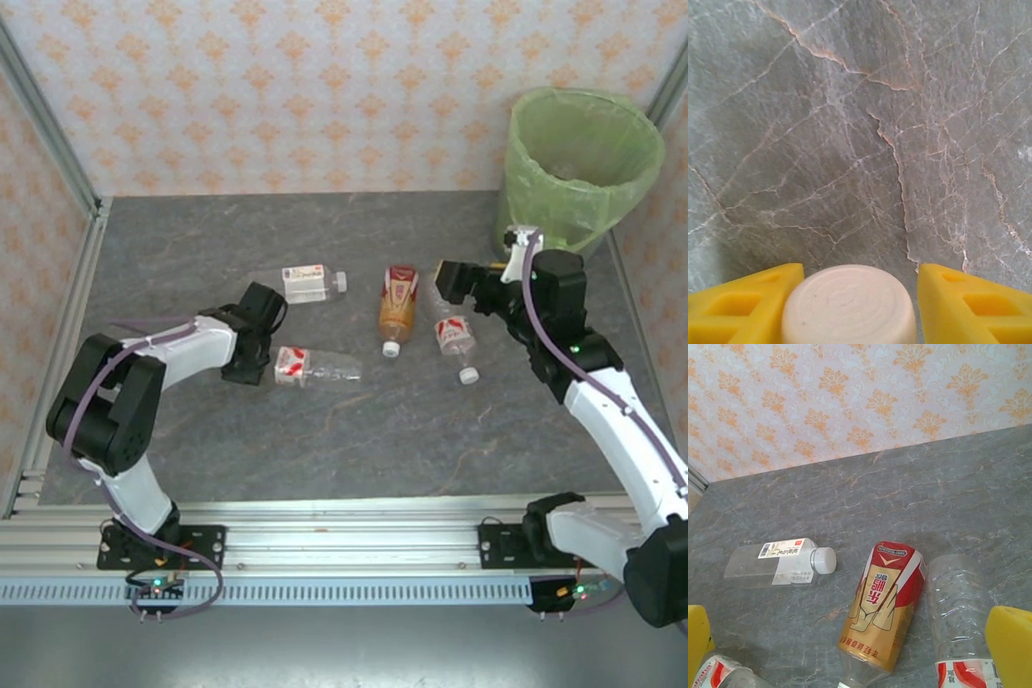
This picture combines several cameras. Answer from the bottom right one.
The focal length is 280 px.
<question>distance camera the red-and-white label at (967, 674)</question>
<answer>23.4cm</answer>
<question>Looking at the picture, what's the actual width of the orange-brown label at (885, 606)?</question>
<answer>6.9cm</answer>
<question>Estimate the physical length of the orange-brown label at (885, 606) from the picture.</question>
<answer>13.4cm</answer>
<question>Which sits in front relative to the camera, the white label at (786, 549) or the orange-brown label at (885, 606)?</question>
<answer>The orange-brown label</answer>
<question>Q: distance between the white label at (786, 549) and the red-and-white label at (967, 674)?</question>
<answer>30.0cm</answer>
